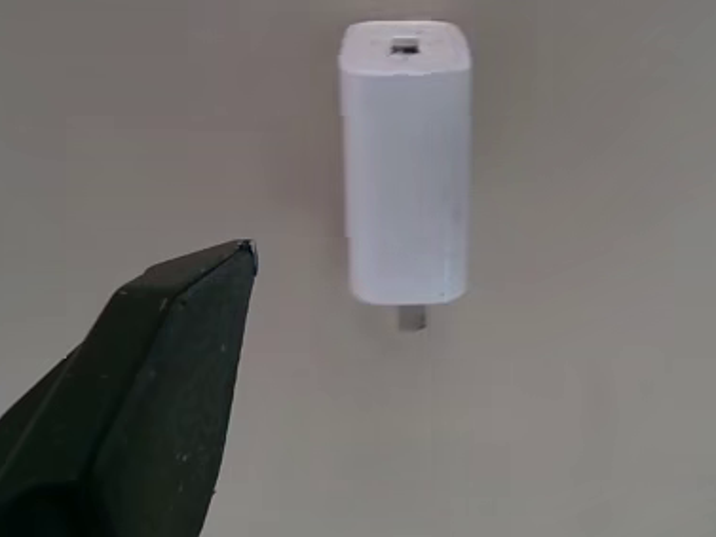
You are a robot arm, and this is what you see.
(1) Distance, the surface at (217, 257) to the surface at (177, 435)?
Solution: approx. 1.0 inches
(2) How much farther than the surface at (211, 416) is the surface at (456, 71) from the camera?
Solution: approx. 1.5 inches
(3) the depth at the surface at (116, 333)?
Solution: approx. 2.9 inches
(4) What's the distance to the surface at (456, 190) from the camera position?
Solution: approx. 5.4 inches
